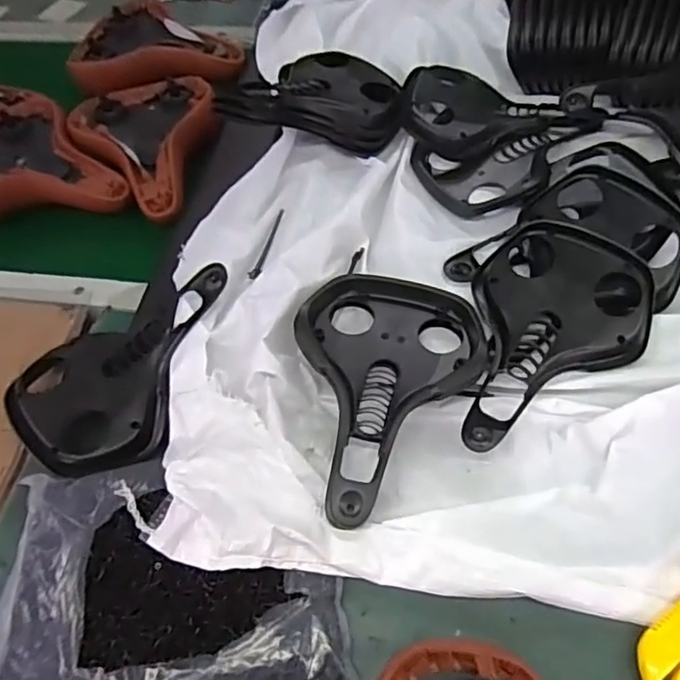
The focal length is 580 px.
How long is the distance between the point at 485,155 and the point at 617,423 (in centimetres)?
38.6

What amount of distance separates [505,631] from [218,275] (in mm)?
432

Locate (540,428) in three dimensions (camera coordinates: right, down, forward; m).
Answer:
(0.192, 0.085, 0.534)

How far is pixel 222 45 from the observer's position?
0.92 meters

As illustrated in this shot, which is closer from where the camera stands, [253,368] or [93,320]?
[253,368]

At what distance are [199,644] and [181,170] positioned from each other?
56.4cm

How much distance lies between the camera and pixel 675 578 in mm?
433

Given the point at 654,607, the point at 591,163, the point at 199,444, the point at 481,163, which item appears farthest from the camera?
the point at 481,163

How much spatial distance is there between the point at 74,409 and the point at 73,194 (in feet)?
1.09

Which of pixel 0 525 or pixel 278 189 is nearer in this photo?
pixel 0 525

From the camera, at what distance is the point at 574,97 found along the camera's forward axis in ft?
2.34

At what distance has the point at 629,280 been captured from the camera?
0.54 meters

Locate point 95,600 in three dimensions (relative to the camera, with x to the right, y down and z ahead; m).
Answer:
(-0.196, 0.211, 0.468)

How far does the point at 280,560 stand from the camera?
1.472ft

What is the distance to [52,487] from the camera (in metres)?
0.53

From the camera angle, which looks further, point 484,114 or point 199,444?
point 484,114

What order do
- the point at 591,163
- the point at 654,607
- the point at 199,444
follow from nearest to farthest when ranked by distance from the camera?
the point at 654,607 → the point at 199,444 → the point at 591,163

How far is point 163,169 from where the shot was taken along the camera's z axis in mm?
769

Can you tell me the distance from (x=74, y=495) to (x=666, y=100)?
0.74 meters

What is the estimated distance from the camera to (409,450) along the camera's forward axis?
0.53 meters

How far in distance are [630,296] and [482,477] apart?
0.22 metres

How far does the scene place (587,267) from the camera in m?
0.56

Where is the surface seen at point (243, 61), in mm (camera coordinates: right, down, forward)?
(-139, -409, 925)
